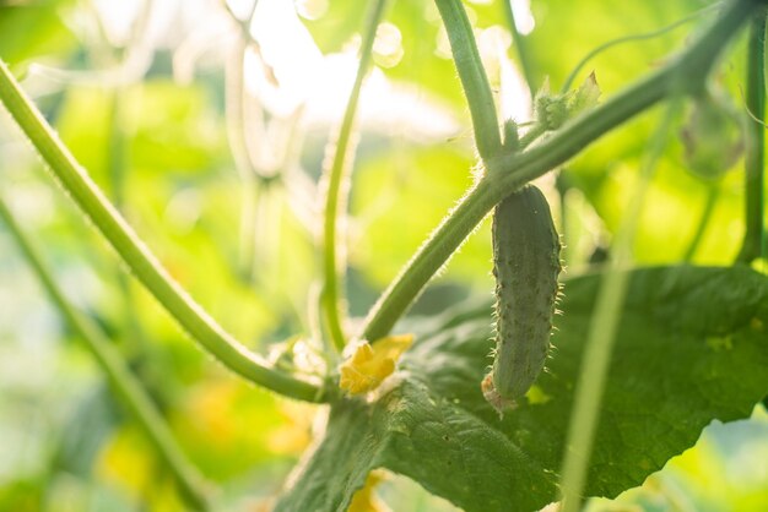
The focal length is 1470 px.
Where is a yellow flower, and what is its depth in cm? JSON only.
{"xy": [372, 363], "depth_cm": 54.8}
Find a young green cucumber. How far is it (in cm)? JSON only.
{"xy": [522, 294], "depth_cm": 47.8}
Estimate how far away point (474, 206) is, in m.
0.495
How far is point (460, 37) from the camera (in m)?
0.507
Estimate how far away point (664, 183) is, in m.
0.791
